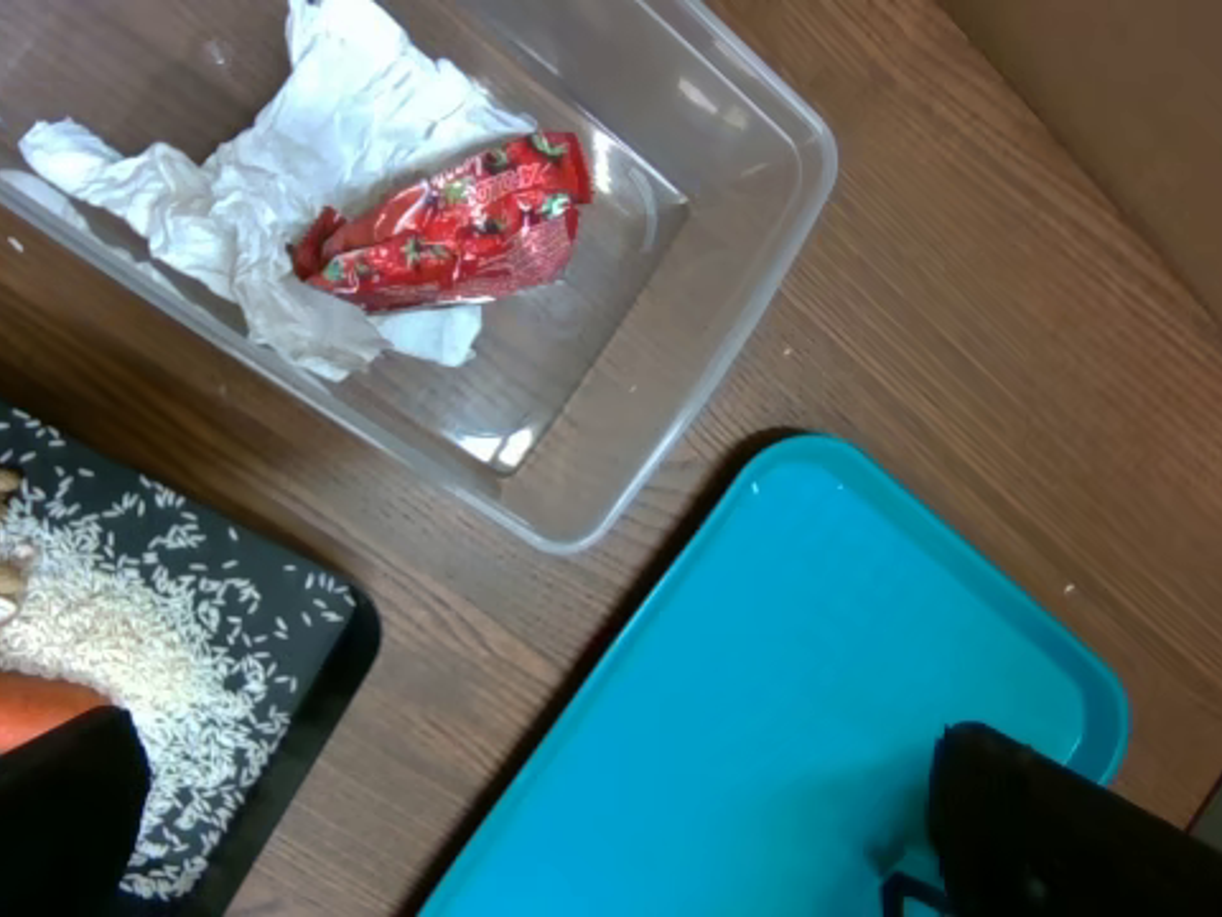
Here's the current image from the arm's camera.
How wide is the red wrapper, so I know how far to open the claw? Roughly is fine.
47 mm.
Out of the black tray and the red wrapper, which one is the farther away?
The black tray.
Give me the longest visible dimension of the red wrapper. Roughly is fine.
115 mm.
